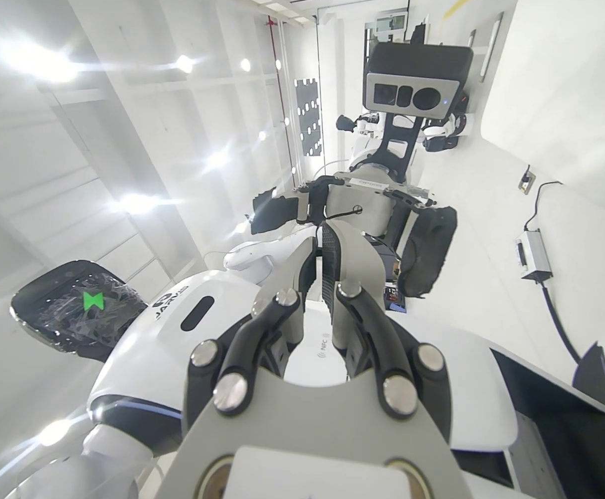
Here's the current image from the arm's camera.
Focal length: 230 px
the surface at 437,379 distance to camera - 6.3 cm
the surface at 446,273 ↔ the surface at 437,379 distance - 308.4 cm
viewer distance to the surface at 490,321 - 163.7 cm
deeper object, the surface at 278,52 vs the surface at 546,326 - The surface at 278,52
lens-to-surface at 369,182 distance - 19.5 cm
larger camera distance the surface at 446,273 or the surface at 134,324 - The surface at 446,273
